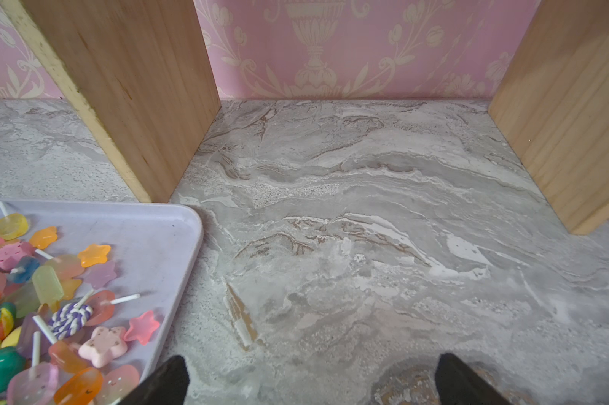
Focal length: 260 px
(1) Straight-line distance, gripper fingertips to the tray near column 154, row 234 in centimetres? Roughly is fine.
Solution: From the fingertips, the distance to the tray comes to 20 cm.
